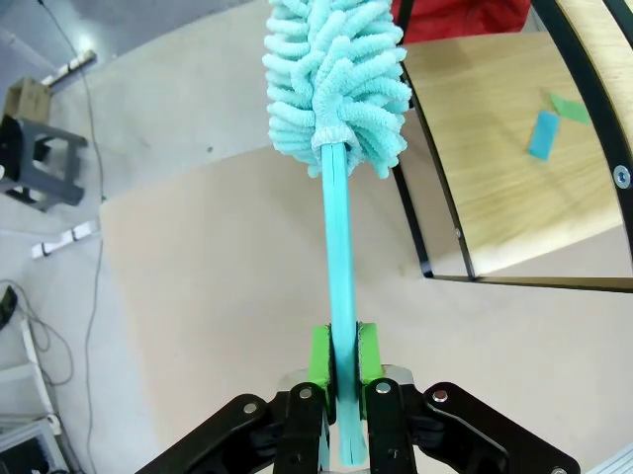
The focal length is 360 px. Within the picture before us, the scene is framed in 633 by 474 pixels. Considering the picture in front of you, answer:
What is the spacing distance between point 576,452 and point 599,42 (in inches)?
22.32

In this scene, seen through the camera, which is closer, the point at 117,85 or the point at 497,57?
the point at 497,57

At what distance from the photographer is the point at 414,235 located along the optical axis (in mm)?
411

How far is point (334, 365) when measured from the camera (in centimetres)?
13.2

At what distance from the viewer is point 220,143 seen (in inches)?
54.75

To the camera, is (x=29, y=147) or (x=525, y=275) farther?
(x=29, y=147)

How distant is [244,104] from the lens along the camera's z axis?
1.397 m

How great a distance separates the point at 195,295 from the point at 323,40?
36.6 cm

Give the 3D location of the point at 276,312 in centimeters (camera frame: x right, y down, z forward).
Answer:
(-5.3, 8.1, 41.5)

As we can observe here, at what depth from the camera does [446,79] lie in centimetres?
26.0

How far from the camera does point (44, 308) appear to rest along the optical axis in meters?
1.349

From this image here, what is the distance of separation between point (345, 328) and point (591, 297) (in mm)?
449

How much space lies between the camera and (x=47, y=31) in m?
1.474

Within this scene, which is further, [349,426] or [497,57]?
[497,57]

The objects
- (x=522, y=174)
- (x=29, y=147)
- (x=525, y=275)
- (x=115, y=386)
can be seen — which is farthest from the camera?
(x=115, y=386)

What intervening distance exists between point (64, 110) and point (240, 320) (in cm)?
182.4

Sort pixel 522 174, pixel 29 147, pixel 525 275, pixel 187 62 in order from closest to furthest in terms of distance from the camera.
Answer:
pixel 522 174
pixel 525 275
pixel 29 147
pixel 187 62

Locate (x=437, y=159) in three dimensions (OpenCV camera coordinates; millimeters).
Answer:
(88, -64, 261)

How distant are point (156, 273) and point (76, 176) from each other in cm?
141.9

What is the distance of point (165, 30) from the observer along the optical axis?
146.7cm

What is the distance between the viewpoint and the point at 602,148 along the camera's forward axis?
90 millimetres

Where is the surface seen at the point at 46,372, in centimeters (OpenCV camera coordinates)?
(-136.3, 64.2, 132.1)

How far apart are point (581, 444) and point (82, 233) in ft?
5.825
